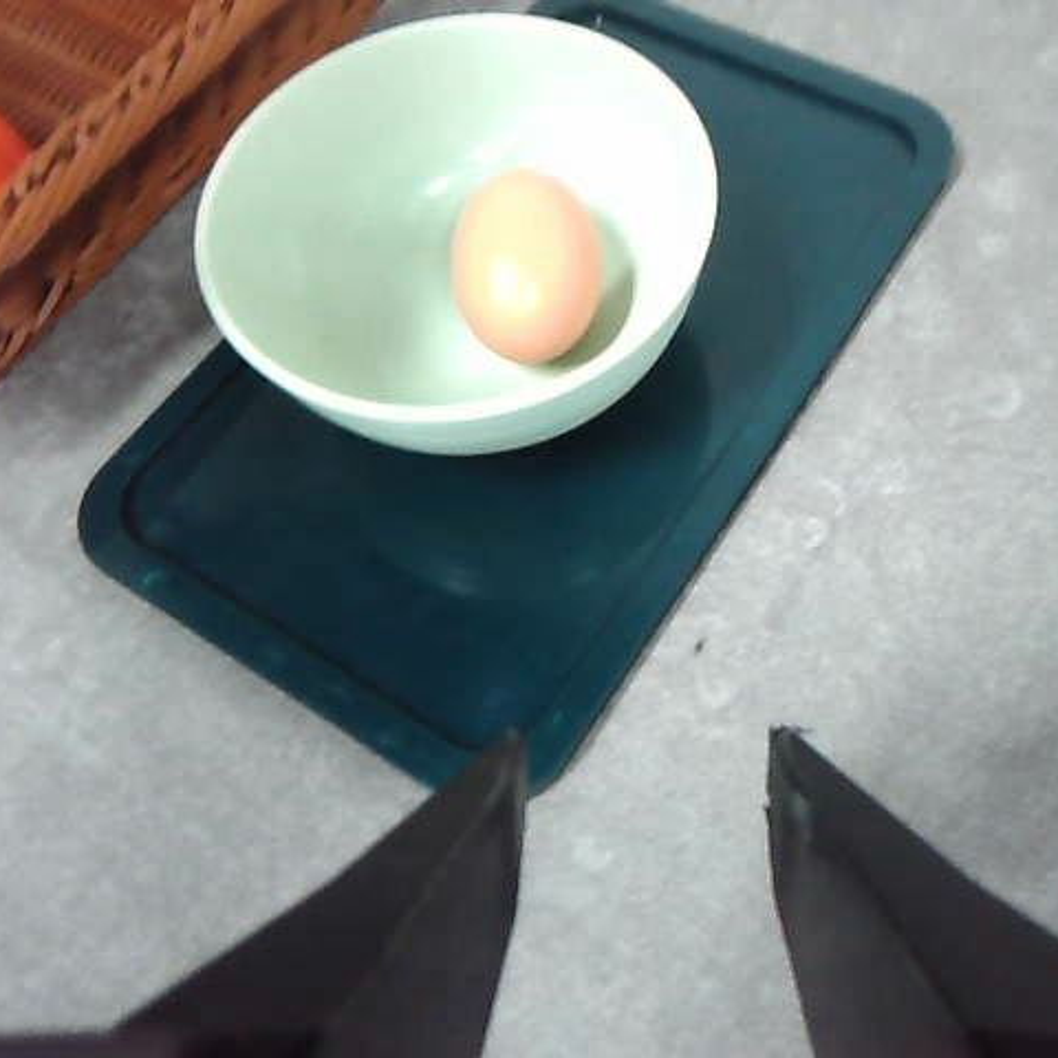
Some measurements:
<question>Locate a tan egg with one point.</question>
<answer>column 530, row 263</answer>
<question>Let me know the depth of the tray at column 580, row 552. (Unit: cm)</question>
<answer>Somewhere near 27.9 cm.</answer>
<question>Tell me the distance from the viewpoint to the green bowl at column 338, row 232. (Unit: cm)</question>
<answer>I'd say 29.6 cm.</answer>
